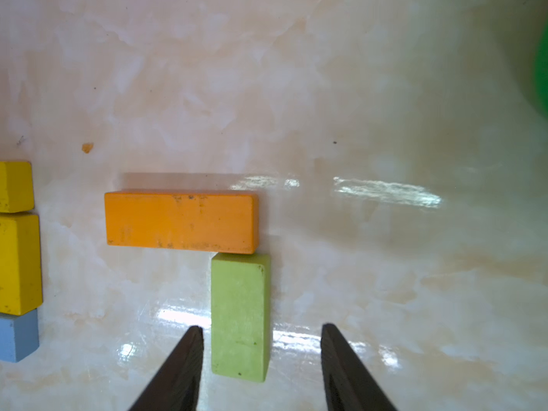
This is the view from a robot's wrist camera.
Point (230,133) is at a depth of 14.1 cm.
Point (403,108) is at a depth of 13.0 cm.
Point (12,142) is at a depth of 15.9 cm.
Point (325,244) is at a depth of 14.2 cm.
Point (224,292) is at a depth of 13.6 cm.
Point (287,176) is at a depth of 14.0 cm.
